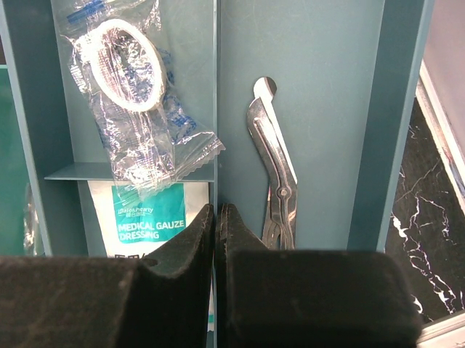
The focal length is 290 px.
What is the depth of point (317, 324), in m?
0.029
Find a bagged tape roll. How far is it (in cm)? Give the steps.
Position in the image: (126, 64)
Edges: (100, 87), (153, 47)
Span in the image = sqrt((153 - 100)^2 + (87 - 47)^2) = 66 px
Actual span: about 2.7 cm
Distance from the camera = focal length * actual span / span in the image = 290 * 2.7 / 66 = 11.9 cm
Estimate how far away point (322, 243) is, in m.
0.160
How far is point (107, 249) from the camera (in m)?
0.147
